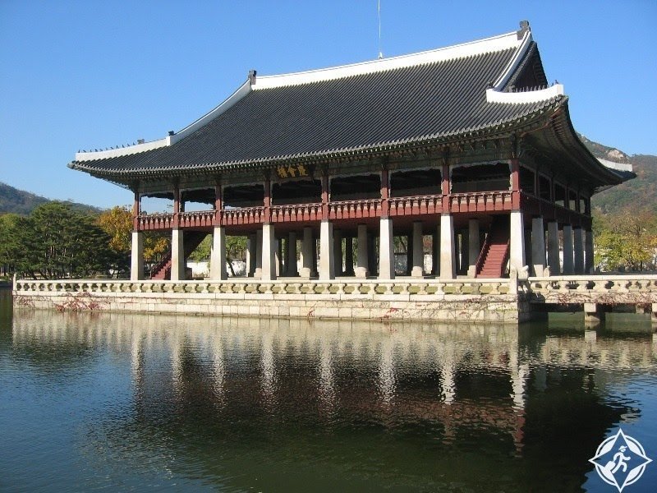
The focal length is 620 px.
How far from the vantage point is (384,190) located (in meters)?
37.1

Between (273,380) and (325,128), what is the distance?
2643cm

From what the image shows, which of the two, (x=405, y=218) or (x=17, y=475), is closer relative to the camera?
(x=17, y=475)

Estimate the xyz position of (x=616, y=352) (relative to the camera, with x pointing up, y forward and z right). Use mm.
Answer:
(-3575, 20766, 9676)

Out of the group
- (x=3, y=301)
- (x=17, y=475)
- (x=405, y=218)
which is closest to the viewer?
(x=17, y=475)

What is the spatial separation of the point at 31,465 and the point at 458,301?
21.8 meters

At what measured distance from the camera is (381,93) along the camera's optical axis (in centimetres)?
4400

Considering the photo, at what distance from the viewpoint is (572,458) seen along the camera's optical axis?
10.8 meters

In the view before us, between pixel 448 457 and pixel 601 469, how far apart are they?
98.4 inches

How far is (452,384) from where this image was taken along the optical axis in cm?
1612

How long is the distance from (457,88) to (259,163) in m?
13.6

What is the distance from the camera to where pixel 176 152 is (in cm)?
4494

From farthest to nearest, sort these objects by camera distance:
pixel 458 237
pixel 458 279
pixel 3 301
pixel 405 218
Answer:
pixel 458 237, pixel 3 301, pixel 405 218, pixel 458 279

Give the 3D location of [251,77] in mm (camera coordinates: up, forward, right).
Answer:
(14727, 53906, -6701)

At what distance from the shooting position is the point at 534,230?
3694cm

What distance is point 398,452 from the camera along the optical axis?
36.6ft

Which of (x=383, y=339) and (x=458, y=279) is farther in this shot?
(x=458, y=279)

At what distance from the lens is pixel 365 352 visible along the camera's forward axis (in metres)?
21.5

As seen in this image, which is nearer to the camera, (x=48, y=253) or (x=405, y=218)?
(x=405, y=218)

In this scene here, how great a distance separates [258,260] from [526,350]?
31390 millimetres

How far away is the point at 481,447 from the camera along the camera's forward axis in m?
11.3

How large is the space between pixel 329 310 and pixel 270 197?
11.9 meters

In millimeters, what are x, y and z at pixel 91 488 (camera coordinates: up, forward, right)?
(-3875, 9898, -3797)
